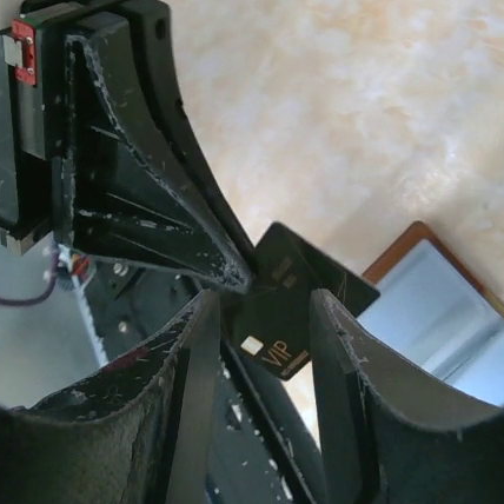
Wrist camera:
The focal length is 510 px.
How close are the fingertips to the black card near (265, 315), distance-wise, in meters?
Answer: 0.090
